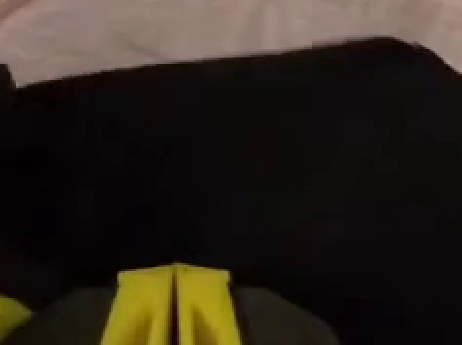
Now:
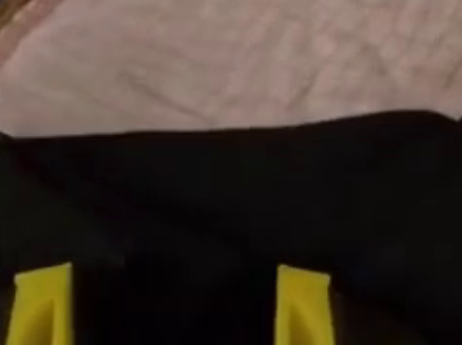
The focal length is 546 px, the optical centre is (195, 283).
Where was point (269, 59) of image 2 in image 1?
[254, 30]
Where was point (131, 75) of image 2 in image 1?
[131, 41]
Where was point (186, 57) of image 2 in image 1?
[181, 29]
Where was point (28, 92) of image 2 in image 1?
[21, 57]
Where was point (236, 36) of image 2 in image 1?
[224, 16]
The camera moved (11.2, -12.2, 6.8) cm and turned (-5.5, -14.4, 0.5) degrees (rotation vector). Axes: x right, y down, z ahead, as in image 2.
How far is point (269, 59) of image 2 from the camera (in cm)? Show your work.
Same point in image 1: (254, 30)
Lens distortion: too large to triangulate
Estimated depth ≈ 34.1 cm
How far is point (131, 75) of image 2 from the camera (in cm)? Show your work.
Same point in image 1: (131, 41)
Lens distortion: too large to triangulate
Estimated depth ≈ 42.2 cm
